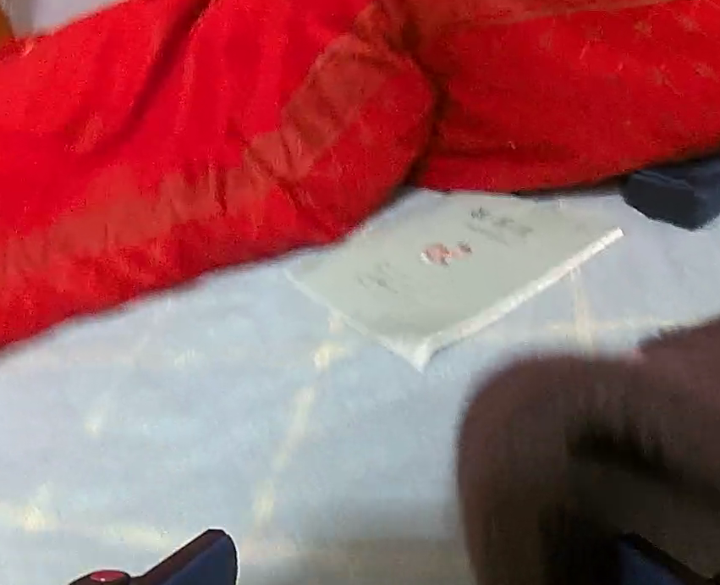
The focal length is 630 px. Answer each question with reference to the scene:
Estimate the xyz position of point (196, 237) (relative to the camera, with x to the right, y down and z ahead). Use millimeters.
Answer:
(-126, -45, 480)

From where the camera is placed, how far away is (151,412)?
369 millimetres

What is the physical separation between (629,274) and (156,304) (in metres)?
0.35

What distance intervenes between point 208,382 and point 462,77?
0.27m

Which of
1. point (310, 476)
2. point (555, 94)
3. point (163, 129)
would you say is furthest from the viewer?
point (163, 129)

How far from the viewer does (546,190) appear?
479mm

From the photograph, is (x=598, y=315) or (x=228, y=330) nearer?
(x=598, y=315)

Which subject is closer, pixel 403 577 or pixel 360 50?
pixel 403 577

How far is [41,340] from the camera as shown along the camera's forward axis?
504mm

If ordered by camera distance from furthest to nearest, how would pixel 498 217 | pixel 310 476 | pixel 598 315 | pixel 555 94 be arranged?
pixel 498 217 > pixel 555 94 > pixel 598 315 > pixel 310 476

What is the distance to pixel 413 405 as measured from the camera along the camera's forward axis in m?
0.31

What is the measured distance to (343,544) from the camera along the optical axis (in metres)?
0.25

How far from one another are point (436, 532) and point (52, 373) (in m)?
0.34

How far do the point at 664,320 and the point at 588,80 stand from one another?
174 mm

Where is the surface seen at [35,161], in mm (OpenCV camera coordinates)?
(-335, -145, 586)

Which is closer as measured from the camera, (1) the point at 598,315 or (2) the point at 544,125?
(1) the point at 598,315

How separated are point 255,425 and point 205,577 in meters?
0.22

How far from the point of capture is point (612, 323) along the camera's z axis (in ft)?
1.06

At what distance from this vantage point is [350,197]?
1.569 feet

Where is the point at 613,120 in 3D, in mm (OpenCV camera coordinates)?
(172, -125, 405)

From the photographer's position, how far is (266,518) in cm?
27.2

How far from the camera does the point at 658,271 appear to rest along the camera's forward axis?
35.4 centimetres

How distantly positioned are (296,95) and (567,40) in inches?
7.48
